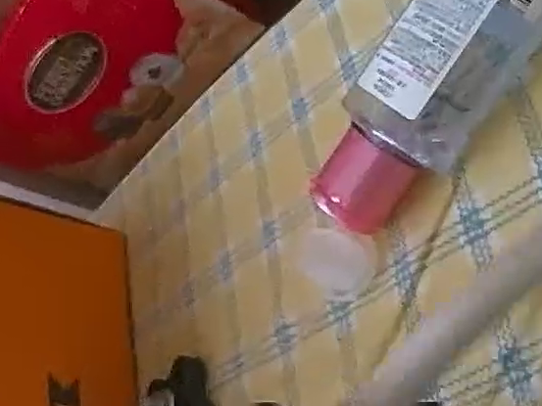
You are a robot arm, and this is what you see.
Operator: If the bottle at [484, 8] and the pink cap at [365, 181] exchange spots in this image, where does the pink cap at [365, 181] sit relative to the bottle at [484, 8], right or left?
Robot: Right.
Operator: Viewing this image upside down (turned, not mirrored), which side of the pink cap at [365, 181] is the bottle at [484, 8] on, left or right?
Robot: Left.
